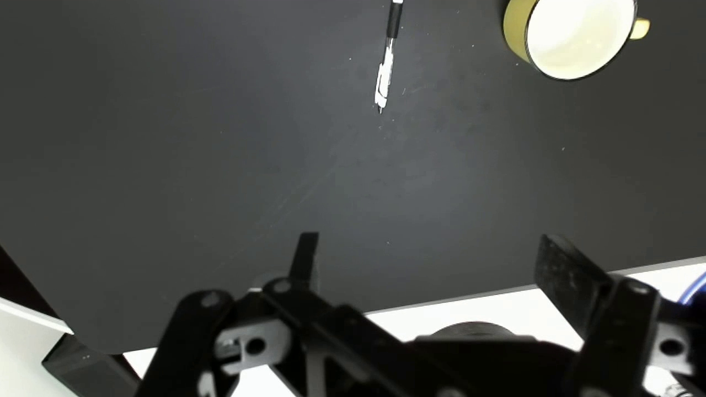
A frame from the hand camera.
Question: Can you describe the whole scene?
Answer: The view looks down on a dark, slightly marked tabletop, with a black and white pen near the top and a yellowish mug with a pale inside at the top right. The black fingers of a gripper reach in from the bottom of the view. Beyond the table's lower edge there are bright white areas and some dark shapes.

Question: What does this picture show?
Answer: A black gripper is held over a dark tabletop with a pen and a yellowish mug on it.

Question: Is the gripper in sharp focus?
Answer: No, it looks somewhat blurry.

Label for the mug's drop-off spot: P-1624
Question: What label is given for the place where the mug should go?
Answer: P-1624

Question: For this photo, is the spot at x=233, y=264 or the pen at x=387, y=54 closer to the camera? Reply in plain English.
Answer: The spot at x=233, y=264 and the pen at x=387, y=54 differ in depth, and the closer of them is the pen at x=387, y=54.

